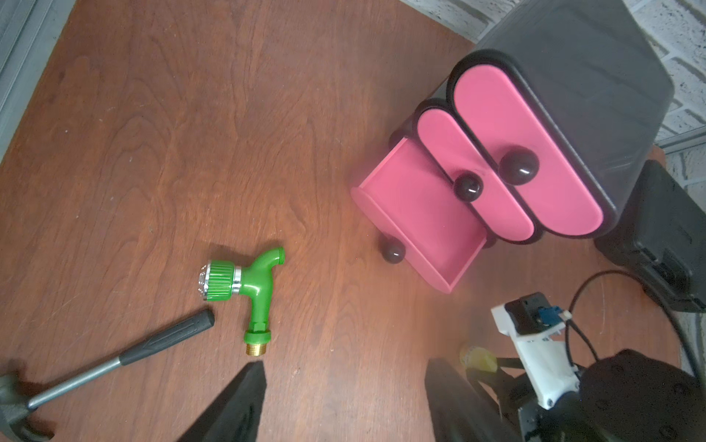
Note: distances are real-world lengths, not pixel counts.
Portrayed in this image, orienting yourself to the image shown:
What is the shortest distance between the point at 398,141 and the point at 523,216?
16.4 cm

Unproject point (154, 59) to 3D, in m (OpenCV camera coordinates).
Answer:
(-0.222, -0.179, 0.284)

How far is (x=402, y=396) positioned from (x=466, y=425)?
0.302 m

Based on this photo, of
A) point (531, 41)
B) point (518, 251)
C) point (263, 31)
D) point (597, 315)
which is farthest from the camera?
point (597, 315)

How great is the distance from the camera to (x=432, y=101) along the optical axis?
0.828 feet

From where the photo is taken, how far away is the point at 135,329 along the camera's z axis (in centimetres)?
24.3

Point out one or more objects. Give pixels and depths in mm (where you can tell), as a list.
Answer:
- yellow paint can (477,357)
- hammer (166,338): 240 mm
- green tap fitting (252,291): 258 mm

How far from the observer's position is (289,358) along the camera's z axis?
11.19 inches

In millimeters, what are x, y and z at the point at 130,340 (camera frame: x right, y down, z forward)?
(-213, 105, 241)

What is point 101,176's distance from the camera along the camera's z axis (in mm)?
252

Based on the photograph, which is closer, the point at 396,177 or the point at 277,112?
the point at 277,112

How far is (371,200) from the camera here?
29.3 cm

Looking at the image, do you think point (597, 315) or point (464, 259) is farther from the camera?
point (597, 315)

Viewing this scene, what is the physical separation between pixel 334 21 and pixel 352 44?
4.1 centimetres

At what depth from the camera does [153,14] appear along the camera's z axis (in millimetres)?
291

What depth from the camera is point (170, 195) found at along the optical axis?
0.882ft

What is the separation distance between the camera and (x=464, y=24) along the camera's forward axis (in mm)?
453

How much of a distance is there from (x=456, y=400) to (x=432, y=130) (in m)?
0.256
